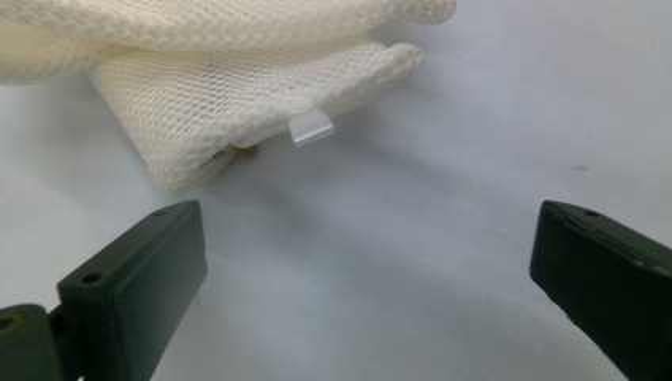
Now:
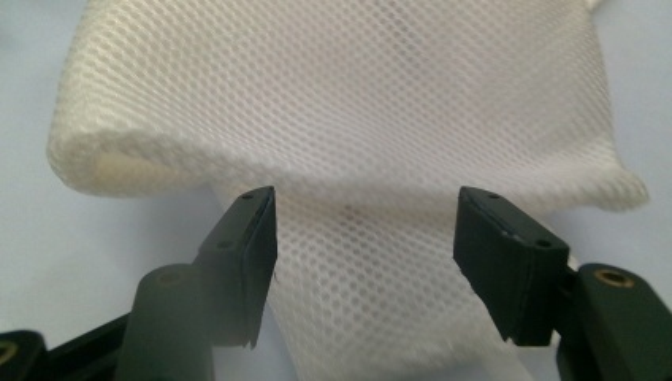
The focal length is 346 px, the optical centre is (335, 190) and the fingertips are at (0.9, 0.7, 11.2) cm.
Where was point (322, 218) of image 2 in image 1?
[186, 75]
